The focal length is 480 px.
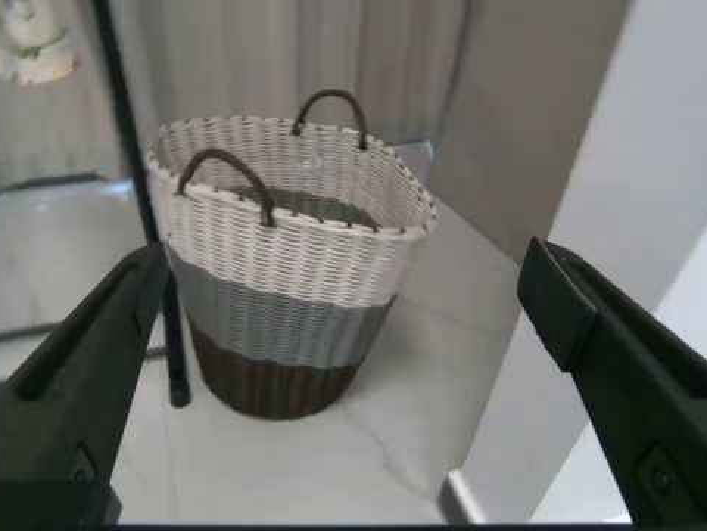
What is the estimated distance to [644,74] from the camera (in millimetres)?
351

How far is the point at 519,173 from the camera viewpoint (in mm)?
1322

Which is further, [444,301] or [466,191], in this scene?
[466,191]

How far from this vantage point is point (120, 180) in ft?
5.03

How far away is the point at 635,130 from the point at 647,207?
57mm

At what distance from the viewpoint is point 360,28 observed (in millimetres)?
1581

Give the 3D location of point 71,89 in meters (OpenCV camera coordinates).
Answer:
(-0.838, -0.525, 1.335)

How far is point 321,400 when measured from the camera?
33.84 inches

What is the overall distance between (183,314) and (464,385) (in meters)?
0.63

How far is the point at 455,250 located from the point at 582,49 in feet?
1.84

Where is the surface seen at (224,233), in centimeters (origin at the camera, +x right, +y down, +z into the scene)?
(-17.7, -4.4, 63.9)

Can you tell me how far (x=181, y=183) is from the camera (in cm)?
61.8

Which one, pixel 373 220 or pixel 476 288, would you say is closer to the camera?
pixel 373 220

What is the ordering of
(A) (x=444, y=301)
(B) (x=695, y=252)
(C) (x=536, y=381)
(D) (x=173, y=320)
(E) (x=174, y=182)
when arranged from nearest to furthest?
(B) (x=695, y=252) < (C) (x=536, y=381) < (E) (x=174, y=182) < (D) (x=173, y=320) < (A) (x=444, y=301)

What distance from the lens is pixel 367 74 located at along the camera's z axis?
171.0 cm

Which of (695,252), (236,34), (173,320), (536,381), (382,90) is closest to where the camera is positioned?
(695,252)

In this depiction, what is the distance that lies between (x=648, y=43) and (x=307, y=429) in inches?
29.71

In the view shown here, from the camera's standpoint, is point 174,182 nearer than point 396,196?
Yes

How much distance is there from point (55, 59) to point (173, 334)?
0.60 metres

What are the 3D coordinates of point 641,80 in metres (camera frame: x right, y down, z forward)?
(0.203, -0.131, 0.354)

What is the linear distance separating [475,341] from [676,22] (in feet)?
2.75

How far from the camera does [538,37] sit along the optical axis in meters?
1.22

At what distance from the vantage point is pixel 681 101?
331 millimetres
